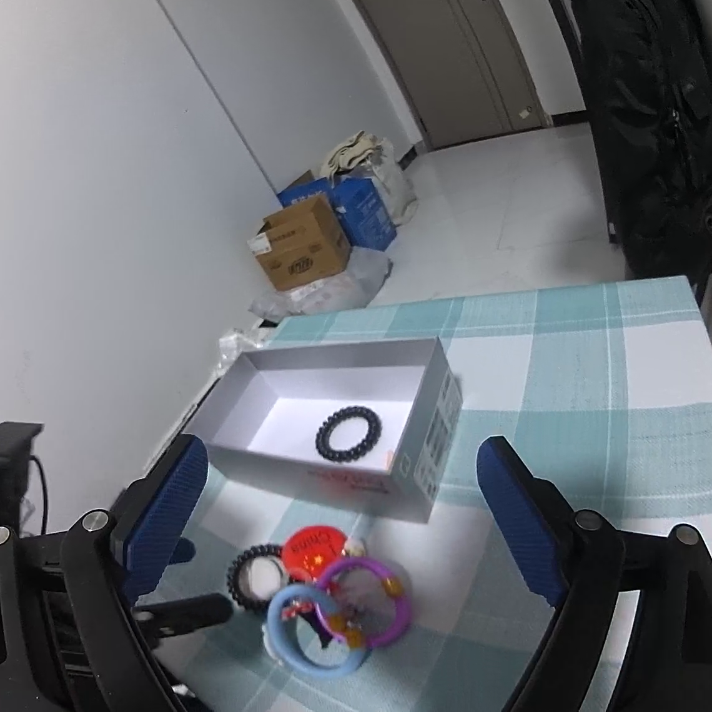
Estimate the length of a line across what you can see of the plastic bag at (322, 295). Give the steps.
Physical size ≈ 43.7 cm
Endpoints: (272, 321), (390, 261)
Size in pixels = √((390 − 272)² + (321 − 261)²) = 132 px
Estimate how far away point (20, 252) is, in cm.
68.1
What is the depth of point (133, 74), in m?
0.869
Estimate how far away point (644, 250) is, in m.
0.359
